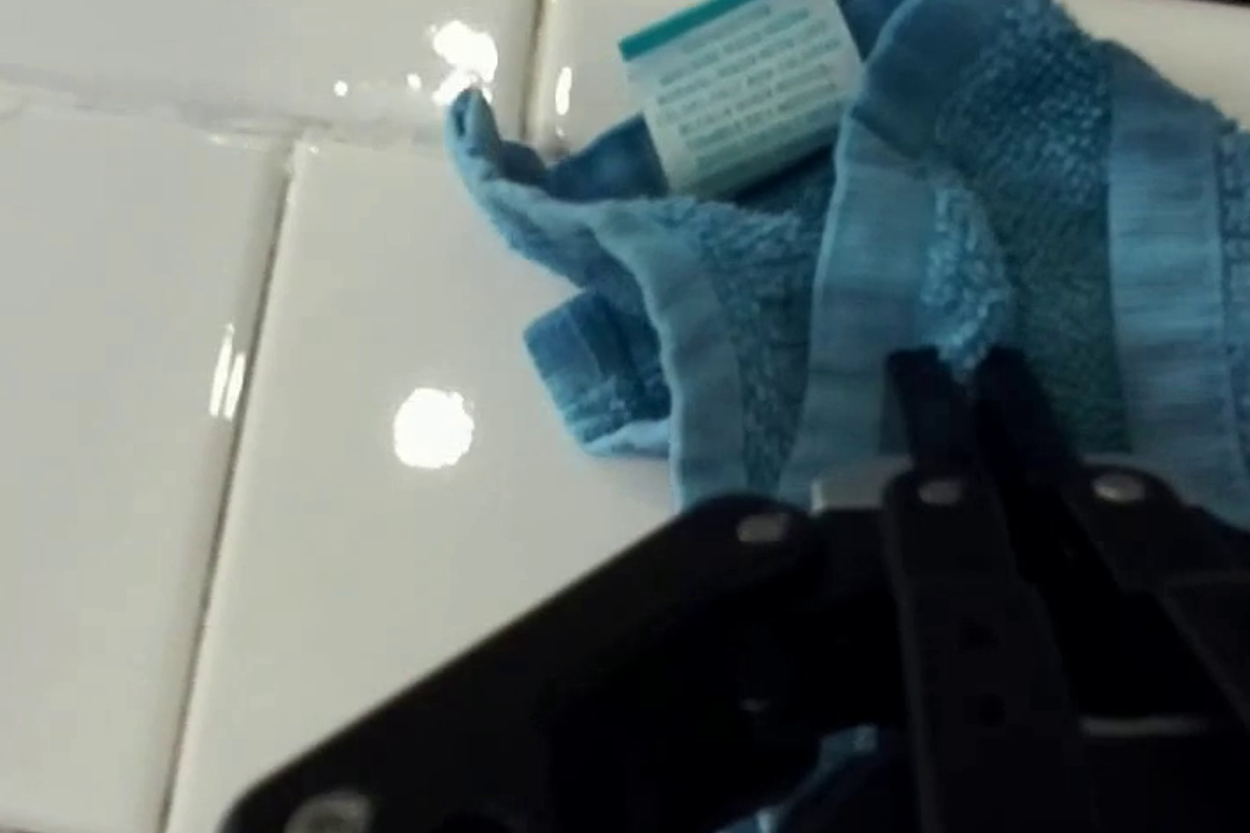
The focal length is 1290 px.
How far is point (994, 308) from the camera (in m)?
0.162
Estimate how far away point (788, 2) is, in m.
0.179
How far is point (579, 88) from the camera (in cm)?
20.1
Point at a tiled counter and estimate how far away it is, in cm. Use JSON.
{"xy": [39, 466], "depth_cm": 20.0}
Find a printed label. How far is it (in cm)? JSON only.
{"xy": [741, 71], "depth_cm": 17.9}
